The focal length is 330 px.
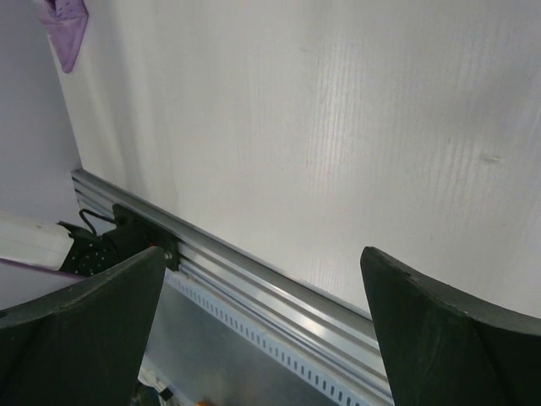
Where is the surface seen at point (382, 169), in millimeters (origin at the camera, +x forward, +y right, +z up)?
(260, 88, 29)

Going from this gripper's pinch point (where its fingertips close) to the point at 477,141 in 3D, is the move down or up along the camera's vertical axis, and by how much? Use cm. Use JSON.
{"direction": "up", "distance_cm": 6.1}

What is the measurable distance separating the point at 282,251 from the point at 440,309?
0.970 ft

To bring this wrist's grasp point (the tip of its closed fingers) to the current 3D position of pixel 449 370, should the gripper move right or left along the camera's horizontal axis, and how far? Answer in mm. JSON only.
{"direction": "right", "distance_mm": 47}

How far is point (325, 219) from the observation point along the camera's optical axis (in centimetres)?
31.8

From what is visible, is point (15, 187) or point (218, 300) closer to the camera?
point (218, 300)

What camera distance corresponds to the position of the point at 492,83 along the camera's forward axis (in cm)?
19.4

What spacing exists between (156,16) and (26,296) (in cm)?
72.5

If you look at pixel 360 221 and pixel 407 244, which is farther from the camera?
pixel 360 221

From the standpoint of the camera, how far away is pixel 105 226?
2.380 feet

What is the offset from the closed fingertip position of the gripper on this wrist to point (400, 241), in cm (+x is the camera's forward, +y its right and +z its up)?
(12.5, 11.2, -0.9)

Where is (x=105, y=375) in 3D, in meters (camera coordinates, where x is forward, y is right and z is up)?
(0.094, -0.047, -0.048)

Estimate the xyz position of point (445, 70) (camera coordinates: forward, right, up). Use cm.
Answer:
(20.8, 11.1, 8.6)

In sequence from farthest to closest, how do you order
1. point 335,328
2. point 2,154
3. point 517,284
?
1. point 2,154
2. point 335,328
3. point 517,284

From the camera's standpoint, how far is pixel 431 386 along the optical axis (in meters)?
0.09

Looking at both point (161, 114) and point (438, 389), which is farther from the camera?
point (161, 114)

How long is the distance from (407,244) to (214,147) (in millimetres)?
233

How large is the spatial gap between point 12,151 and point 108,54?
0.37 m

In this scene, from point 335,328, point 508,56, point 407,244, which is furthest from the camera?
point 335,328

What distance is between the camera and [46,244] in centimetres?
45.3

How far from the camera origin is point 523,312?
0.762 feet

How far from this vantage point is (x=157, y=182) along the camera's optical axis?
50.6 cm

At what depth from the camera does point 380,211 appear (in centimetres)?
27.5

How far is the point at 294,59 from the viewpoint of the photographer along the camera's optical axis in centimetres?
27.7

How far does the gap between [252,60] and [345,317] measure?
0.900 feet

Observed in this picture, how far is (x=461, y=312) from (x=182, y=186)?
0.43 metres

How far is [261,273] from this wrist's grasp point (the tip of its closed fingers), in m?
0.28
